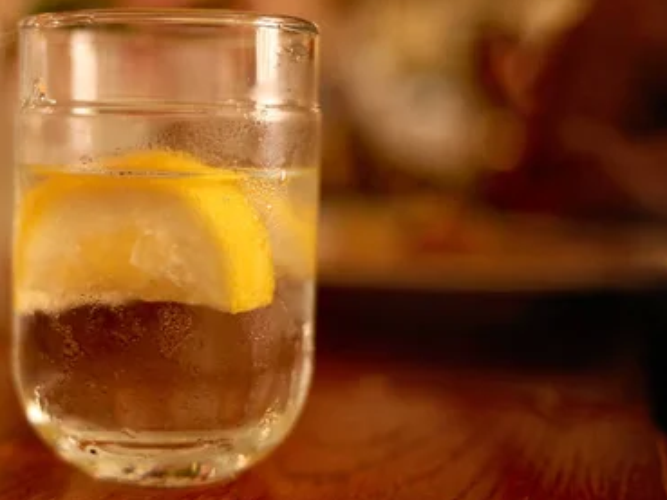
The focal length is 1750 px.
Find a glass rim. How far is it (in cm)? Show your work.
Location: (167, 18)
Endpoints: (18, 22), (319, 29)
Apparent size = √((319 - 18)² + (29 - 22)²) = 301 px
Actual size ≈ 6.9 cm
Depth = focal length · actual size / apparent size = 1750 · 6.9 / 301 = 40.1 cm
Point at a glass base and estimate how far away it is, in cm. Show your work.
Location: (158, 453)
Endpoints: (38, 434), (273, 448)
Apparent size = √((273 - 38)² + (448 - 434)²) = 235 px
Actual size ≈ 5.4 cm
Depth = focal length · actual size / apparent size = 1750 · 5.4 / 235 = 40.2 cm
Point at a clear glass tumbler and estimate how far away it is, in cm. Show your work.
Location: (165, 237)
Endpoints: (161, 482), (169, 13)
Apparent size = √((169 - 161)² + (482 - 13)²) = 469 px
Actual size ≈ 10.8 cm
Depth = focal length · actual size / apparent size = 1750 · 10.8 / 469 = 40.3 cm
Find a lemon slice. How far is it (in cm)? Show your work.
Location: (141, 237)
Endpoints: (17, 235), (268, 240)
Apparent size = √((268 - 17)² + (240 - 235)²) = 251 px
Actual size ≈ 5.7 cm
Depth = focal length · actual size / apparent size = 1750 · 5.7 / 251 = 39.7 cm
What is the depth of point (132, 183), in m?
0.40
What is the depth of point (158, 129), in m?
0.40
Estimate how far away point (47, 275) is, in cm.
40.5
